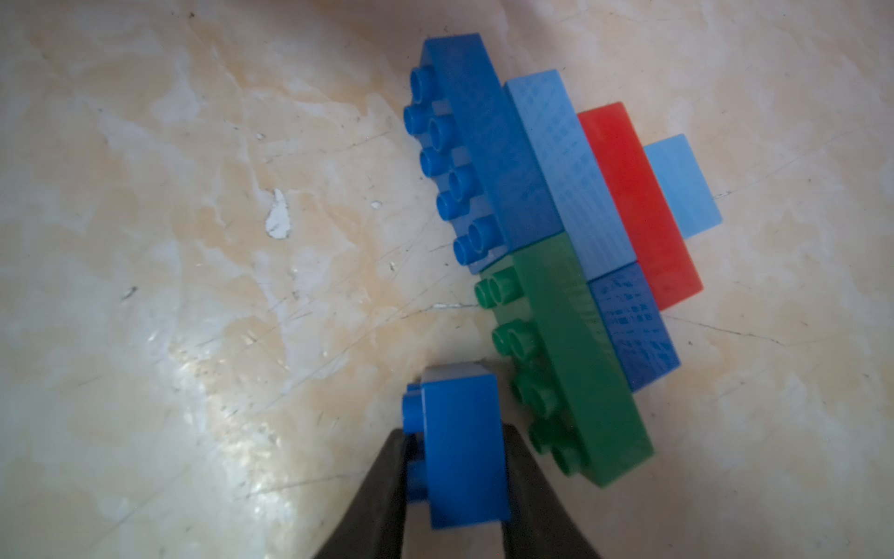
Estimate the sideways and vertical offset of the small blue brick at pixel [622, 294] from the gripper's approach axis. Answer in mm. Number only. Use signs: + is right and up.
52, 40
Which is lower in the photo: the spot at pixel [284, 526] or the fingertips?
the spot at pixel [284, 526]
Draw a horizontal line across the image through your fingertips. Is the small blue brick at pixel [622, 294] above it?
yes
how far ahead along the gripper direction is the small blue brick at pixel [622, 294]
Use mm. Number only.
21
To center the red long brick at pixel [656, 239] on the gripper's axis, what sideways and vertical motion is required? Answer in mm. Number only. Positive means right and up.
67, 52
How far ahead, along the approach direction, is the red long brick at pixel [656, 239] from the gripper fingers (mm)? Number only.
35
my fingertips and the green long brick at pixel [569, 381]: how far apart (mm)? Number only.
41
